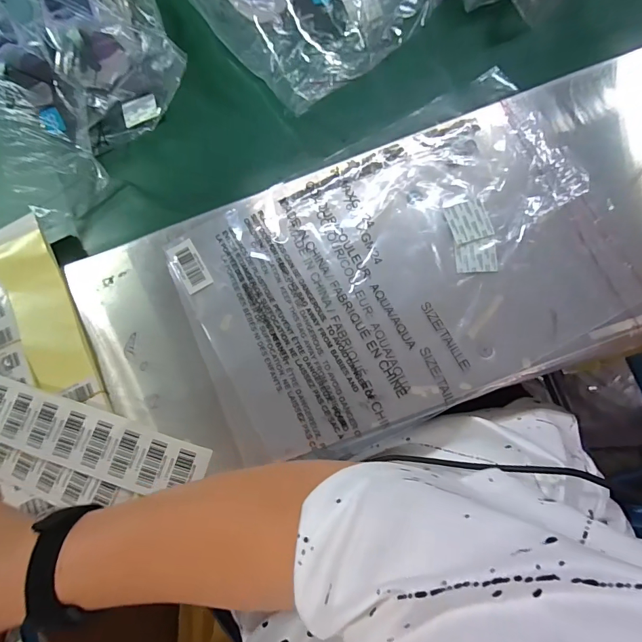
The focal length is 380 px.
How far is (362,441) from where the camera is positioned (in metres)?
0.325

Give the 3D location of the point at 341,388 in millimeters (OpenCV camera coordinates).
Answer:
(17, 59, 328)

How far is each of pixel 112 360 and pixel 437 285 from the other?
0.296 meters

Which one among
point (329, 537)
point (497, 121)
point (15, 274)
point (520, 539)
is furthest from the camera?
point (497, 121)

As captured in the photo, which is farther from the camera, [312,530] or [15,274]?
[15,274]

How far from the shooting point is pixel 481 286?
0.341 m

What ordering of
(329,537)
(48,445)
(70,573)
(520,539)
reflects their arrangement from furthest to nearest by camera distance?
(48,445)
(70,573)
(329,537)
(520,539)

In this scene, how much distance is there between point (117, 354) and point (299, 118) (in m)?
0.297

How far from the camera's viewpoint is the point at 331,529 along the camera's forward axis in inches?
6.30

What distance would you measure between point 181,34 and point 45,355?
37.4cm

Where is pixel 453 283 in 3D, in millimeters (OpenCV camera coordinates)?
(114, -31, 341)

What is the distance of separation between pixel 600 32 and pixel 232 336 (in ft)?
1.741

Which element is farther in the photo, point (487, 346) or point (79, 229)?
point (79, 229)

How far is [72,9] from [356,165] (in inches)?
11.99

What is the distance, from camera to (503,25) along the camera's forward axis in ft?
1.451

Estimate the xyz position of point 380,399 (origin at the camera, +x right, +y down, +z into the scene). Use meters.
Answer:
(0.050, 0.068, 0.325)

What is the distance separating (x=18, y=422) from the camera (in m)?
0.310

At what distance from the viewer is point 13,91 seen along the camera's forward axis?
13.83 inches

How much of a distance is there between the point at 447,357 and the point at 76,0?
0.476 metres

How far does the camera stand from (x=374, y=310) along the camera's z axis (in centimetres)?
34.1

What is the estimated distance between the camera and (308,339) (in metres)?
0.337

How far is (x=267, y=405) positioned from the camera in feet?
1.067

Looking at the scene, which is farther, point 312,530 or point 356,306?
point 356,306
